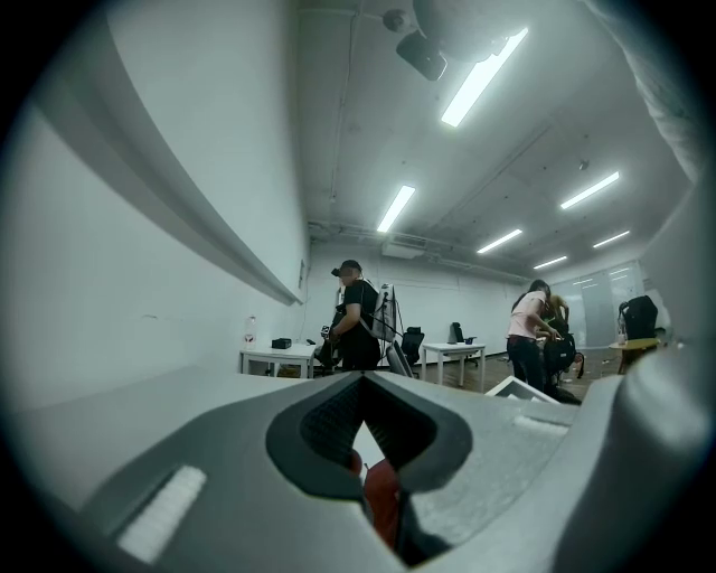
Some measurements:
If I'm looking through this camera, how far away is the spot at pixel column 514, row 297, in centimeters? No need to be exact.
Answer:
473 centimeters
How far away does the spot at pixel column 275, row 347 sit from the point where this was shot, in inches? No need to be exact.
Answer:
55 inches
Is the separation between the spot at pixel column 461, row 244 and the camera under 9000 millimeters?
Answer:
yes
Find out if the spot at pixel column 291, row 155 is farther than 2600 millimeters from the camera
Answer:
no
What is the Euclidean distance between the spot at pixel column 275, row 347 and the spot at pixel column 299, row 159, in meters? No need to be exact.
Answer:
2.20 meters
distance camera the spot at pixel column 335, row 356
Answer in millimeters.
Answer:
2298 millimeters
